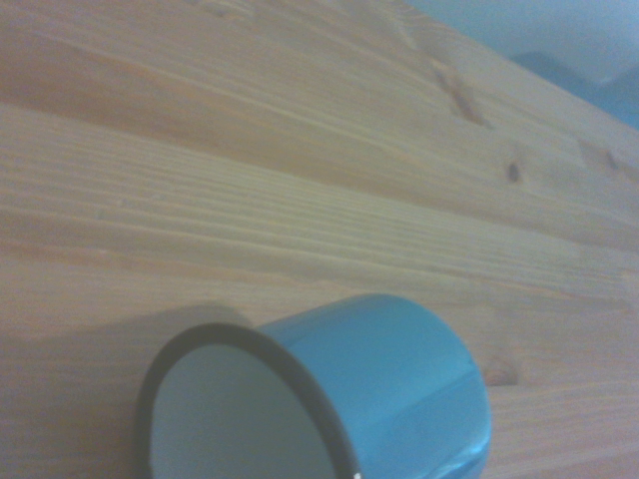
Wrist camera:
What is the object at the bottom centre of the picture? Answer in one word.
Mug
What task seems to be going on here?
Unclear, perhaps approaching a mug
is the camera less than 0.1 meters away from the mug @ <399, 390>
No.
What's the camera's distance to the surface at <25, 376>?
~0.184 meters.
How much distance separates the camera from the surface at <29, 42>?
~0.230 meters.
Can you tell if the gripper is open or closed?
No, the gripper isn't visible
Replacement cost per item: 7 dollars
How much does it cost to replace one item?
7 dollars
